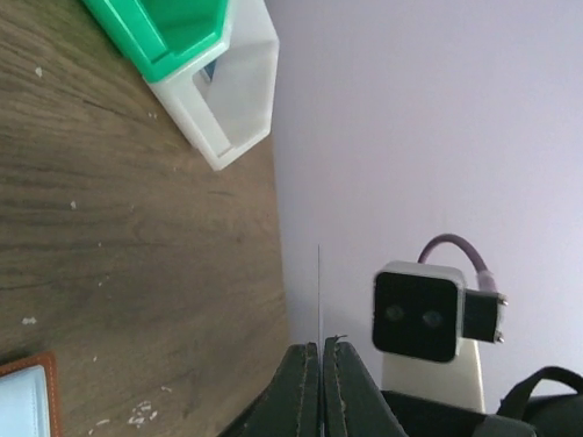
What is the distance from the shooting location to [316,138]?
2.523 ft

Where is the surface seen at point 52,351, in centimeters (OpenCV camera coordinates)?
(-14.2, 7.9, 28.1)

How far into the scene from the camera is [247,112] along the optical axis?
1.576 feet

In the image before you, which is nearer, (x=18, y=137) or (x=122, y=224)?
(x=18, y=137)

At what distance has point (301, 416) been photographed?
64 millimetres

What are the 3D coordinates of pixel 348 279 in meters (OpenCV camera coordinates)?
(0.095, 0.099, 0.745)

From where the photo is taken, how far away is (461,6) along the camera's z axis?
713 millimetres

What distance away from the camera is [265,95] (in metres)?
0.49

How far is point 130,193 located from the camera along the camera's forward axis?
1.207ft

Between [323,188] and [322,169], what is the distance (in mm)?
34

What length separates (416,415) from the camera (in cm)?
20.1

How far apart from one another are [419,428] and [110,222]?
254 millimetres

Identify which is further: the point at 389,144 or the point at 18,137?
the point at 389,144

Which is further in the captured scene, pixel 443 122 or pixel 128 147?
pixel 443 122

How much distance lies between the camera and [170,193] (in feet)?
1.39

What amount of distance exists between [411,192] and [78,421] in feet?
1.85

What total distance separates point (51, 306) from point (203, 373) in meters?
0.20

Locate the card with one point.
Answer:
(319, 281)
